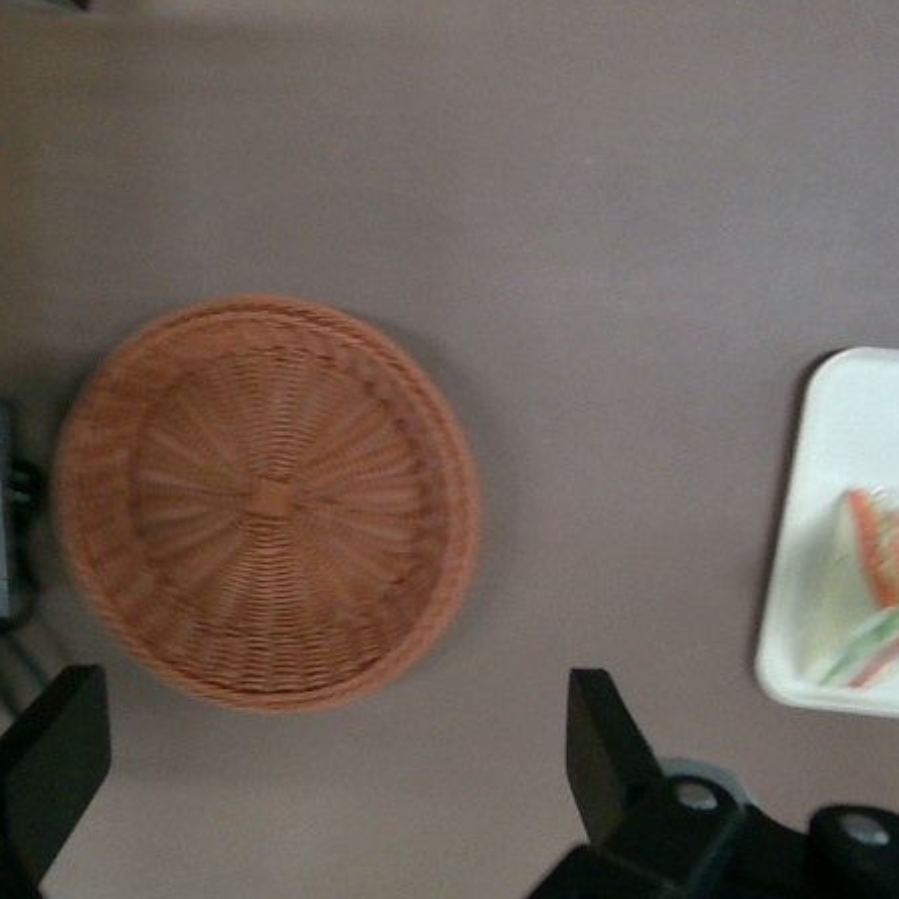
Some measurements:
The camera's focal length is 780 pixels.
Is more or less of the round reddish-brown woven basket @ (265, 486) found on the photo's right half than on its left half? less
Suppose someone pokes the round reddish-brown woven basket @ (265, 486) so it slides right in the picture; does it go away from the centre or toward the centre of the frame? toward the centre
